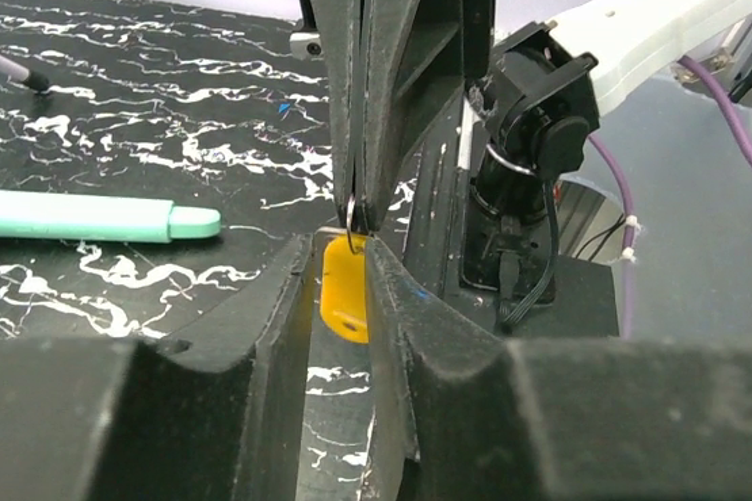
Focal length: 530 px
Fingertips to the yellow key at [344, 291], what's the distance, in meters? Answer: 0.023 meters
